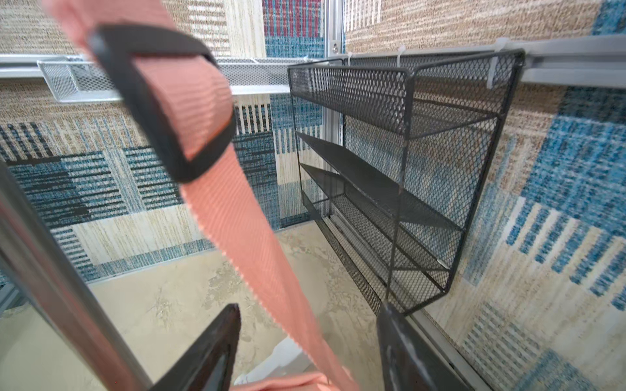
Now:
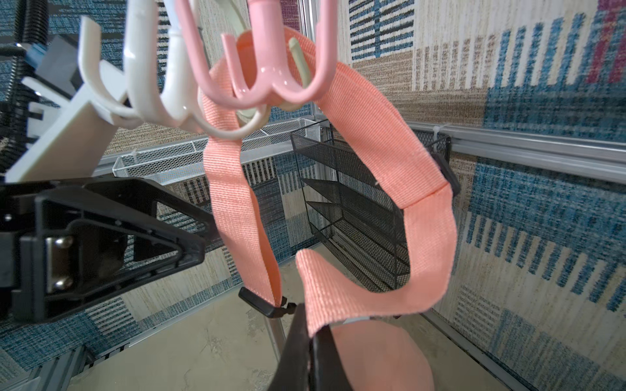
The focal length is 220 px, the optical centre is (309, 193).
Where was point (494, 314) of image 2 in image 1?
[528, 352]
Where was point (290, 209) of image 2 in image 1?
[284, 174]
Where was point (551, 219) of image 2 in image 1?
out of view
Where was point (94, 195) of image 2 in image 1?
moved
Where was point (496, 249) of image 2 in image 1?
[557, 259]
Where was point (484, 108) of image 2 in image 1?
[601, 7]
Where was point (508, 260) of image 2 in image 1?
[575, 280]
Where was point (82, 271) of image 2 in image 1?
moved
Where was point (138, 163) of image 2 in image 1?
[89, 71]
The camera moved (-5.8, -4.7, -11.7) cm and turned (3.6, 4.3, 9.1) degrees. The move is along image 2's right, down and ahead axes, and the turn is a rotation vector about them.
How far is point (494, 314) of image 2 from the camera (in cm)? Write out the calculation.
Same point in image 1: (528, 352)
Lens distortion: small, but non-square pixels can throw off triangulation
Depth by eye ≈ 40.2 cm
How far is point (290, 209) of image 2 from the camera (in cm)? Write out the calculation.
Same point in image 1: (284, 174)
Lens distortion: small
Corrected for the turn = (284, 174) rotated by (-3.6, -4.3, -9.1) degrees = (266, 193)
Shift in x = 266 - 290 = -24 px
Pixels from centre = 266 - 309 = -43 px
Depth = (focal length · move right - pixels from centre · move ahead) / shift = (220 · (-5.8) - (-43) · (-11.7)) / (-24) = (-1276 - 503.1) / (-24) = -1779.1 / (-24) = 74.1 cm
